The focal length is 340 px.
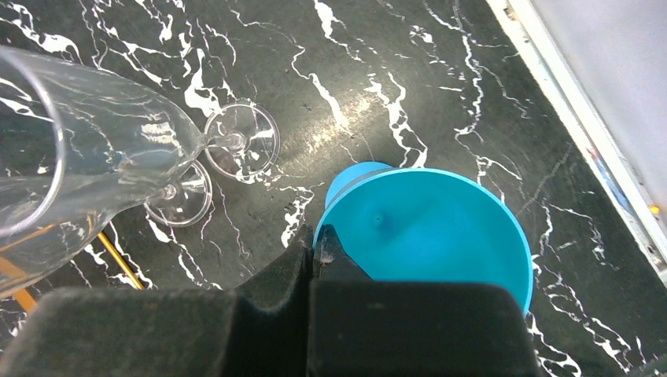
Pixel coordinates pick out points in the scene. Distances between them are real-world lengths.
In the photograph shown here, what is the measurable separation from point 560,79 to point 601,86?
29mm

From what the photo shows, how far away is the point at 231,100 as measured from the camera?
0.29 meters

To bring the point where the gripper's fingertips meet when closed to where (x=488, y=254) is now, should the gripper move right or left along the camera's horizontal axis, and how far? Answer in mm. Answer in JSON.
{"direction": "right", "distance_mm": 74}

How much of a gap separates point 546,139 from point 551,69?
0.06m

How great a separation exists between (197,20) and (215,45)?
2.5 centimetres

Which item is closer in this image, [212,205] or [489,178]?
[489,178]

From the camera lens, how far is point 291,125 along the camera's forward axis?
292mm

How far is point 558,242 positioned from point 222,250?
29.6cm

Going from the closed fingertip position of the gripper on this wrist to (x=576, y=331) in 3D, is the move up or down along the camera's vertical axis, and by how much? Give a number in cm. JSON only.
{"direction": "down", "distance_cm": 10.6}

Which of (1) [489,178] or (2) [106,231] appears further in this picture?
(2) [106,231]

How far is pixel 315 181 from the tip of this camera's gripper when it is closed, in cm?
15.1

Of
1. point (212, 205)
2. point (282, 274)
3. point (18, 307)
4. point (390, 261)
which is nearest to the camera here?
point (282, 274)

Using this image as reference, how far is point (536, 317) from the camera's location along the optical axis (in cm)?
30.0

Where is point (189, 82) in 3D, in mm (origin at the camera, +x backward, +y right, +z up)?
(-294, -125, 95)

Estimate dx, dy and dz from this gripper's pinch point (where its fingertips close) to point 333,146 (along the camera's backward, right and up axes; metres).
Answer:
(-0.143, 0.008, 0.057)

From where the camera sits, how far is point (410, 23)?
27.4cm

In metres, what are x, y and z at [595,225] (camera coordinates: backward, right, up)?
(-0.285, 0.221, -0.028)

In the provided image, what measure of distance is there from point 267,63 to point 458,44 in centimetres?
15.7

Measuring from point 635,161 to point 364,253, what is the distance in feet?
0.84

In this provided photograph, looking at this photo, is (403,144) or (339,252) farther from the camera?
(403,144)

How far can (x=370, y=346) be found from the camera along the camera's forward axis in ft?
0.10

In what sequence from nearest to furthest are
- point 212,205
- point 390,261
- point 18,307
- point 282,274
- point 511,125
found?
point 282,274 < point 390,261 < point 511,125 < point 212,205 < point 18,307

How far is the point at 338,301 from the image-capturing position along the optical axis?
3.3 centimetres

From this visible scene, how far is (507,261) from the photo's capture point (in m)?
0.14

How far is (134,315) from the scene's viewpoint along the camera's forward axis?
32mm

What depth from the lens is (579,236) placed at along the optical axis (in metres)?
0.29

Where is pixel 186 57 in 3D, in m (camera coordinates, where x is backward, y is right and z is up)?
(-0.291, -0.127, 0.116)
